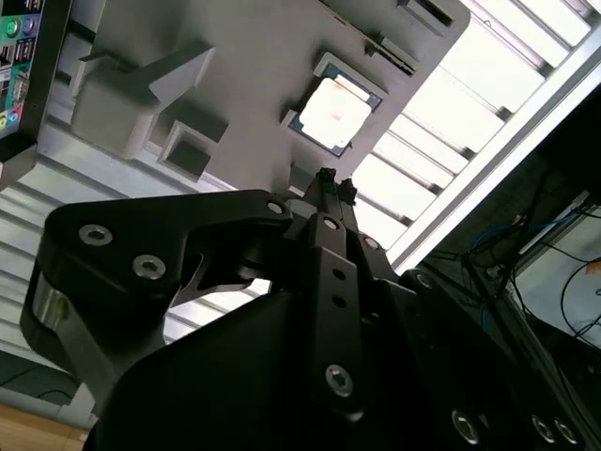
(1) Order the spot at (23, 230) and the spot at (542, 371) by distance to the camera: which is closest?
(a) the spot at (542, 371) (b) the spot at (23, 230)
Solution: b
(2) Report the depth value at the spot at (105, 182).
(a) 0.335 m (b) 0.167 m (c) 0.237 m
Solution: a
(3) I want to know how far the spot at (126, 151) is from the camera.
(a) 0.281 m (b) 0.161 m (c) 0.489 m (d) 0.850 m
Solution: b
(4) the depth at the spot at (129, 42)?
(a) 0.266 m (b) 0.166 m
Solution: a
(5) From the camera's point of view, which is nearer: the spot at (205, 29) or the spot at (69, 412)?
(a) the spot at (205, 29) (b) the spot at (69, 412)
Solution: a
